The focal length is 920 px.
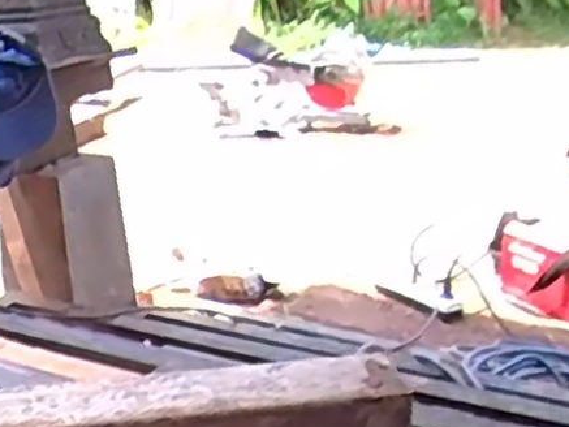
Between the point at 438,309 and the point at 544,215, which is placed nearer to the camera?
the point at 438,309

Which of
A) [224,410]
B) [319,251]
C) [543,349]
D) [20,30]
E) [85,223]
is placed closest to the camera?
[224,410]

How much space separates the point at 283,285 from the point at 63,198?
735 mm

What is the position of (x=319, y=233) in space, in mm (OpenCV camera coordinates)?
(89, 52, 2368)

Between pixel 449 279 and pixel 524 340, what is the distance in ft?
0.727

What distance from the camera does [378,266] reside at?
2.142 metres

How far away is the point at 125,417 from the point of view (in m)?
0.519

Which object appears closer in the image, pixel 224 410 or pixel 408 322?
pixel 224 410

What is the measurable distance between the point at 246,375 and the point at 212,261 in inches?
63.44

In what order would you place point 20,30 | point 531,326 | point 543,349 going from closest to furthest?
point 20,30, point 543,349, point 531,326

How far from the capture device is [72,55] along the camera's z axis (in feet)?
4.933

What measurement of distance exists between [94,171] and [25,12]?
0.288 meters

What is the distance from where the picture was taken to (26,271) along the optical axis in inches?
62.62

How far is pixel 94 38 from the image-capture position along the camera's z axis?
5.119 feet

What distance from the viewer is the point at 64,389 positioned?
21.39 inches

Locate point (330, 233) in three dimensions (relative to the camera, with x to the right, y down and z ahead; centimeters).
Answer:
(11.6, 5.2, 237.8)

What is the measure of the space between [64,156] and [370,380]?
1.128 m

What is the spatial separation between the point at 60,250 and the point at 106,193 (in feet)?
0.428

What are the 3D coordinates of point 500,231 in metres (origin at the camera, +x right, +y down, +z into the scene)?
(0.484, 0.041, 2.126)

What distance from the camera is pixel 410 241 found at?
218.6 cm

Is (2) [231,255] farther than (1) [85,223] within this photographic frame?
Yes

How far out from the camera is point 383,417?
0.541 m

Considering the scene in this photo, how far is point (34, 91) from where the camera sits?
4.705 ft
